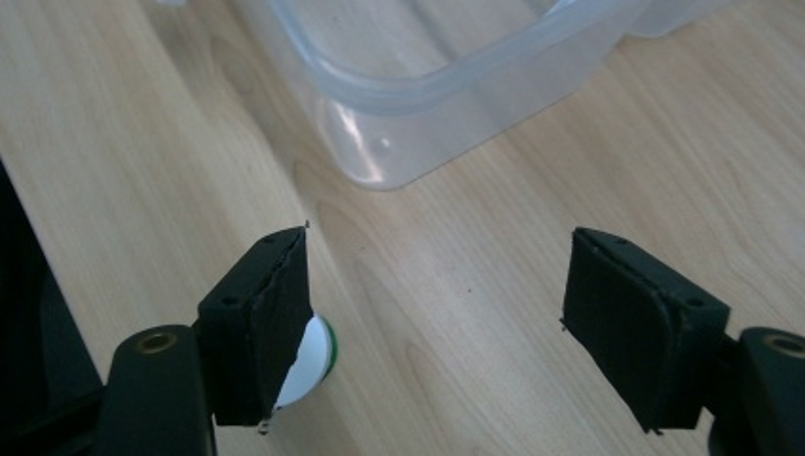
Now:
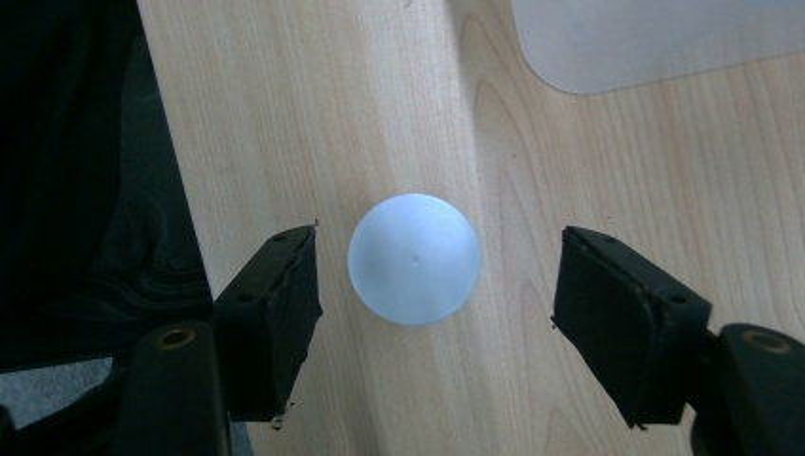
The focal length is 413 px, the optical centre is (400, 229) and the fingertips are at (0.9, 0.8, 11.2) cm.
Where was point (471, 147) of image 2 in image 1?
[327, 253]
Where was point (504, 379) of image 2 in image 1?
[420, 437]
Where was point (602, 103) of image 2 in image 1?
[415, 188]
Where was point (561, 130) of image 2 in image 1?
[391, 217]
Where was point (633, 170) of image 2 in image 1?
[457, 227]
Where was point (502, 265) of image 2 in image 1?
[384, 339]
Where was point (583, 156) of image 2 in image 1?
[415, 230]
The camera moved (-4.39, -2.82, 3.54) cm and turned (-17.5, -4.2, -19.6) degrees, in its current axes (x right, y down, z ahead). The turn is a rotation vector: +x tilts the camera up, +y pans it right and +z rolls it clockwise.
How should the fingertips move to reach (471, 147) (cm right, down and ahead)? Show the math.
Match in image 1: (327, 253)
Lens distortion: small
With the camera's turn undone = (327, 253) rotated by (17.5, 4.2, 19.6) degrees = (373, 106)
Parallax in x = 373 - 471 = -98 px
Pixels from centre = 373 - 400 = -27 px
Depth = (focal length * move right - pixels from centre * move ahead) / parallax = (413 * (-4.39) - (-27) * 3.54) / (-98) = (-1813.07 - (-95.58)) / (-98) = -1717.49 / (-98) = 17.5 cm
Right of the camera = (x - centre x) * depth / focal length = (471 - 400) * 17.5 / 413 = 3.0 cm
Down from the camera = (y - centre y) * depth / focal length = (147 - 229) * 17.5 / 413 = -3.5 cm
From the fingertips = (right, down, depth) - fingertips = (3.0, -3.5, 17.5) - (0.9, 0.8, 11.2) = (2.1, -4.3, 6.3) cm
Between the fingers? no
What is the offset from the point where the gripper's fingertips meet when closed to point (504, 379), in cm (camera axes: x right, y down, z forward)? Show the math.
Match in image 1: (420, 437)
Lens distortion: small
With the camera's turn undone = (420, 437) rotated by (17.5, 4.2, 19.6) degrees = (403, 298)
Parallax in x = 403 - 504 = -101 px
Pixels from centre = 403 - 400 = 3 px
Depth = (focal length * move right - pixels from centre * move ahead) / parallax = (413 * (-4.39) - 3 * 3.54) / (-101) = (-1813.07 - 10.62) / (-101) = -1823.69 / (-101) = 18.1 cm
Right of the camera = (x - centre x) * depth / focal length = (504 - 400) * 18.1 / 413 = 4.6 cm
Down from the camera = (y - centre y) * depth / focal length = (379 - 229) * 18.1 / 413 = 6.6 cm
From the fingertips = (right, down, depth) - fingertips = (4.6, 6.6, 18.1) - (0.9, 0.8, 11.2) = (3.7, 5.8, 6.9) cm
Between the fingers? no
